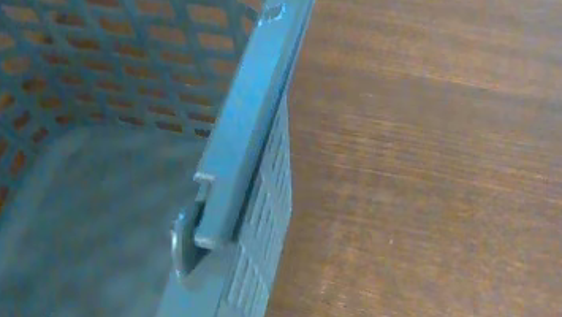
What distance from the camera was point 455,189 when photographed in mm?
430

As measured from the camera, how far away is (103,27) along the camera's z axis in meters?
0.360

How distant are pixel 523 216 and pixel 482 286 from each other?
7.0 centimetres

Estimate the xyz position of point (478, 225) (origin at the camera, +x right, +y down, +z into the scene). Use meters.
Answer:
(0.164, 0.056, 0.412)

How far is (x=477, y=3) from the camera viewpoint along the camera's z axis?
1.682 feet

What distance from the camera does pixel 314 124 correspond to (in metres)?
0.479

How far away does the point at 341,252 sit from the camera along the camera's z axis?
0.422 m

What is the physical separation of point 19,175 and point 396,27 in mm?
374

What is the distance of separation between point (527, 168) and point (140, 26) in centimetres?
32.9

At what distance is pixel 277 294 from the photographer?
0.415 meters

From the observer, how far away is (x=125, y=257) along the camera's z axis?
0.422 metres

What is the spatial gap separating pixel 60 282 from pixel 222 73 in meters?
0.215

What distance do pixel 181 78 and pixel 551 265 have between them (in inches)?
12.62

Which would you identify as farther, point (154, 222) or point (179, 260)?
point (154, 222)

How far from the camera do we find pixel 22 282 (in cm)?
42.6

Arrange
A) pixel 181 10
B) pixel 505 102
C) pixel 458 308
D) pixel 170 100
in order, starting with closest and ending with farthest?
pixel 181 10
pixel 458 308
pixel 170 100
pixel 505 102

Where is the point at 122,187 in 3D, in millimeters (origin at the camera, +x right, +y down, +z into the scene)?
(-134, 25, 452)

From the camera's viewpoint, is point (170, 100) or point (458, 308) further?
point (170, 100)

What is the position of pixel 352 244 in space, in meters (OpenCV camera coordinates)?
(0.060, 0.072, 0.423)

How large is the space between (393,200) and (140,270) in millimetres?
214

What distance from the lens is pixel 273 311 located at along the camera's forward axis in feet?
1.343

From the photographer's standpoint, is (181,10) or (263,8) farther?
(181,10)

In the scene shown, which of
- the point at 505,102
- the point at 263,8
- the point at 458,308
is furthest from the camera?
the point at 505,102
